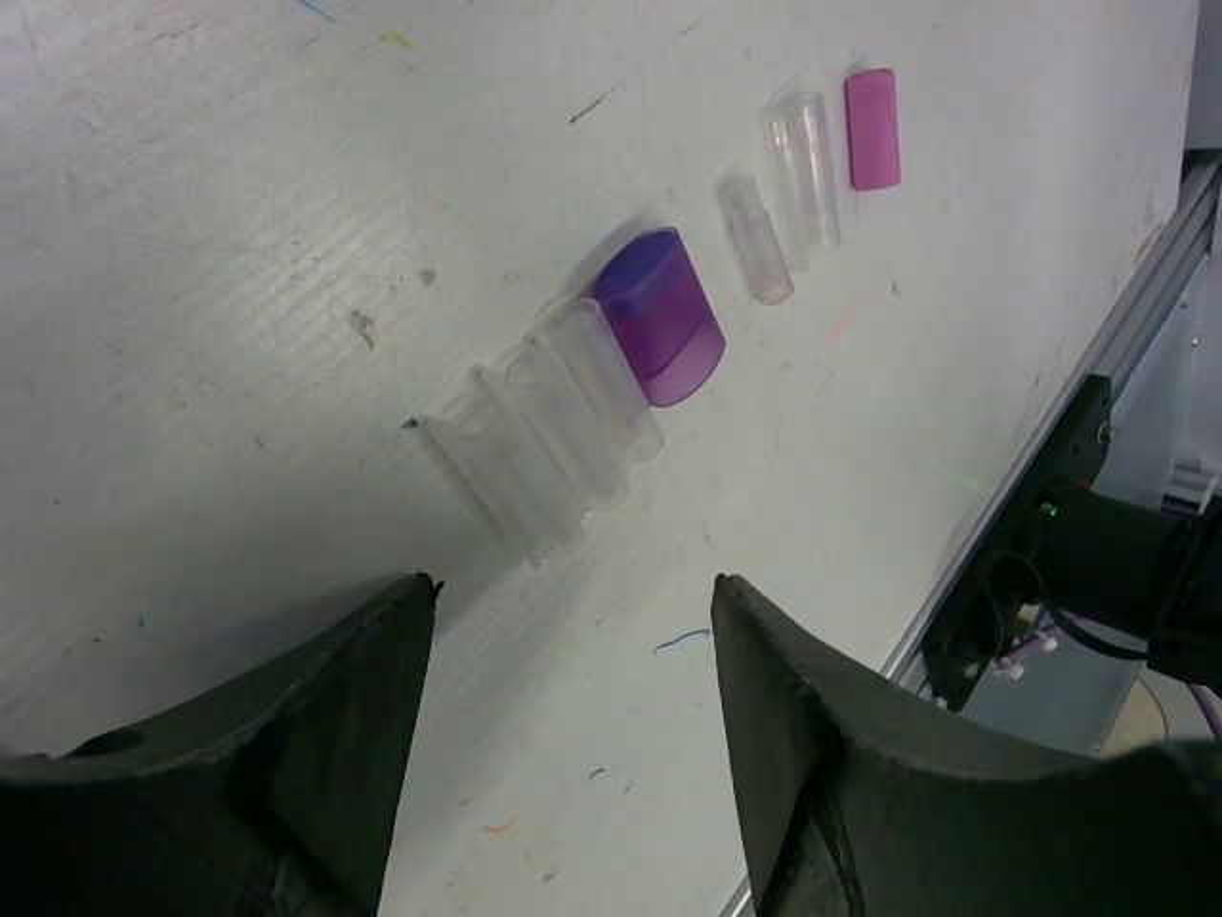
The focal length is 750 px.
Ignore everything else; how wide is the pink cap at pixel <873, 128>?

I'd say 1.4 centimetres.

Along whichever side is longest, how long is the pink cap at pixel <873, 128>?

Approximately 3.2 centimetres.

Hey, which is nearer the camera, the purple cap at pixel <659, 316> or the pink cap at pixel <873, 128>?

The purple cap, it seems.

how long is the purple cap at pixel <659, 316> actually, not in the image

Estimated 3.4 centimetres.

What is the Euclidean distance between the pink cap at pixel <873, 128> and the purple cap at pixel <659, 316>?

The distance is about 10.1 centimetres.

